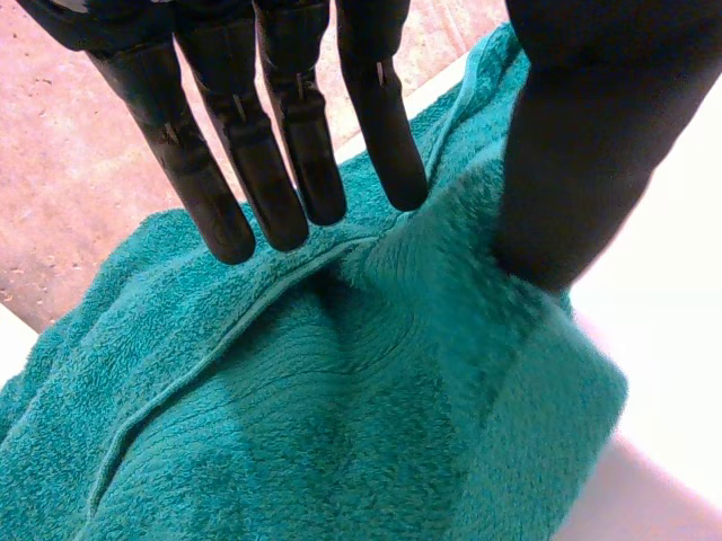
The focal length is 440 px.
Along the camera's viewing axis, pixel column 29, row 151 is 400 millimeters out.
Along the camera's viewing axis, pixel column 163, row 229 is 283 millimeters out.
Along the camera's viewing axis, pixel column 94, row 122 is 414 millimeters out.
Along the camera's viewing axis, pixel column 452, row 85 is 446 millimeters out.
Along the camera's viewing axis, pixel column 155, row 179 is 444 millimeters out.
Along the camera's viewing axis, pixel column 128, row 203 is 440 millimeters out.
